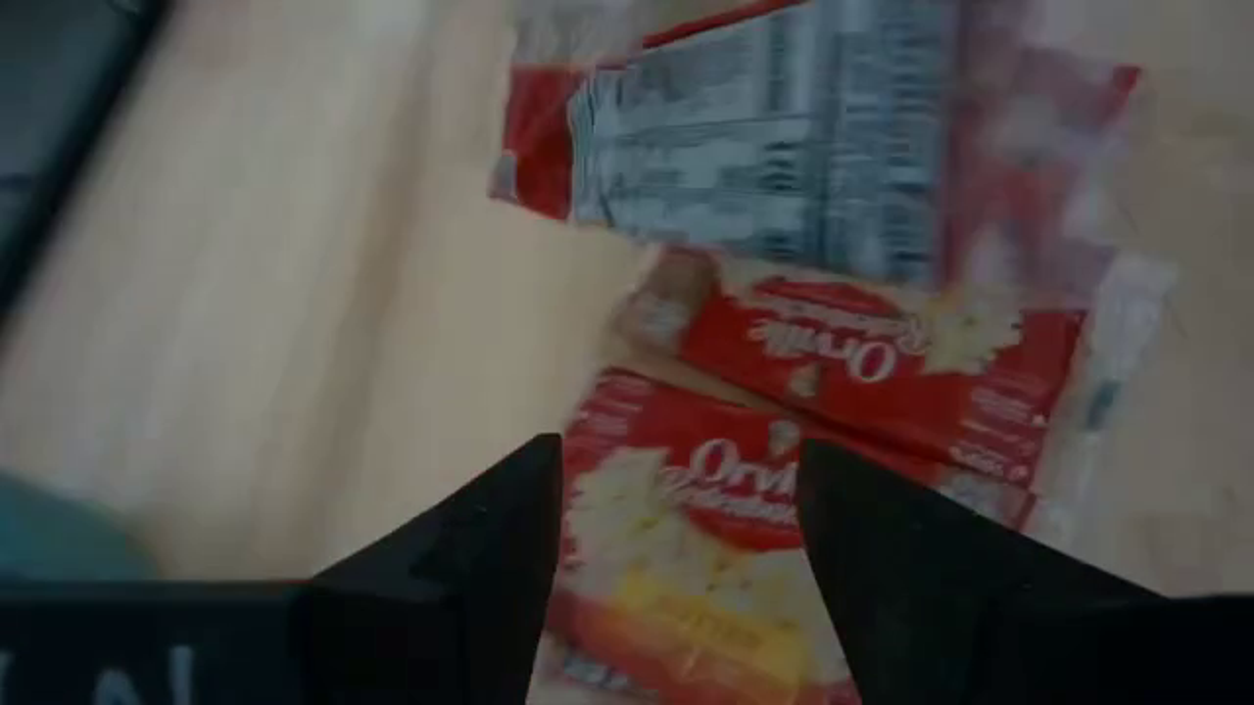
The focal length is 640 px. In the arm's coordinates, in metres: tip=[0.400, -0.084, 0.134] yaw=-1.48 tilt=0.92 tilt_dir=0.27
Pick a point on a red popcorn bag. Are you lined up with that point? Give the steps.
Red popcorn bag: pixel (686, 606)
Going straight down, the gripper lands at: (741, 586)
Gap right in the image ≈ -0.016 m
Gap up in the image ≈ -0.005 m
Image right, in the arm's axes = (cos(yaw), sin(yaw)) = (cos(-1.48), sin(-1.48)) = (0.091, -0.996)
Image up, in the arm's axes = (-sin(yaw), cos(yaw)) = (0.996, 0.091)
Move = gap right · image right + gap up · image up = -0.016 · (0.091, -0.996) + (-0.005) · (0.996, 0.091) = (-0.006, 0.015) m
New position = tip + move = (0.400, -0.084) + (-0.006, 0.015) = (0.394, -0.069) m
Distance to move = √((-0.006)² + 0.015²) = 0.016 m
Lined up (within 0.02 m)? 0.016 < 0.02, so yes
